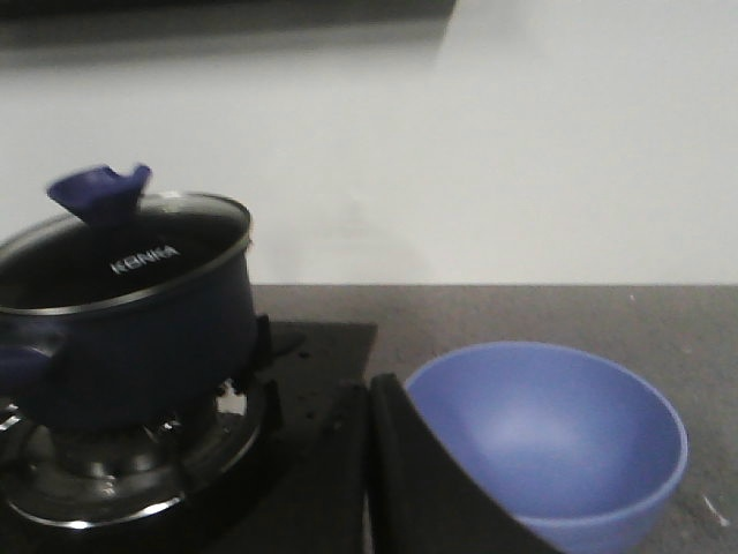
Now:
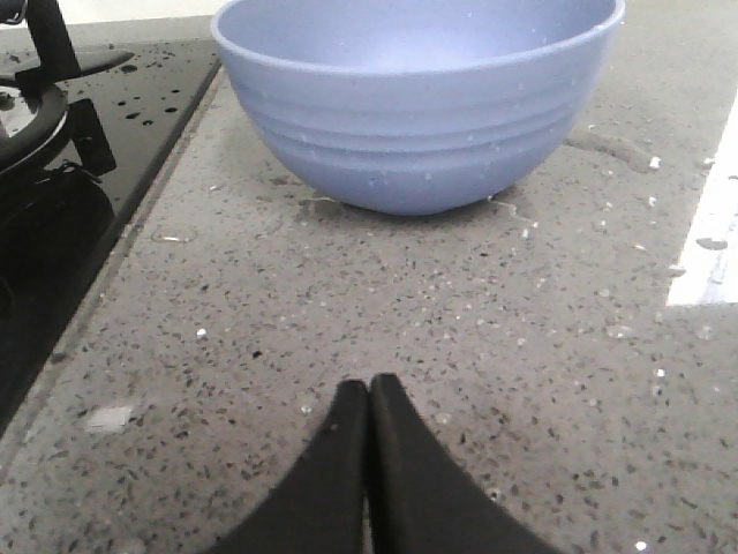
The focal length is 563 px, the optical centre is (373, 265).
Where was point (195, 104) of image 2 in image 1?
hidden
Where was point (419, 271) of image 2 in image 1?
out of view
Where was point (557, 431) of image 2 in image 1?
out of view
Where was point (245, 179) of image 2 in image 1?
hidden
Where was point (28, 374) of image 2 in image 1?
out of view
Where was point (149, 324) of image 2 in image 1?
out of view
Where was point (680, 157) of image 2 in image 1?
out of view
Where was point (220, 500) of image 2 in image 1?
out of view
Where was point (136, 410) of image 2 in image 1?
out of view
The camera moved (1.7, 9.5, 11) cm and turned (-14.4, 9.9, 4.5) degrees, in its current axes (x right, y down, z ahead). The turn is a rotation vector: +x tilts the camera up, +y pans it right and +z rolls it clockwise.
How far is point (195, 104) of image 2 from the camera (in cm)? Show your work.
Same point in image 1: hidden, so can't triangulate
Estimated depth: about 33.8 cm
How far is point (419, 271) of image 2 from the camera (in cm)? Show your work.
Same point in image 1: out of view, so can't triangulate
Estimated depth: about 20.6 cm
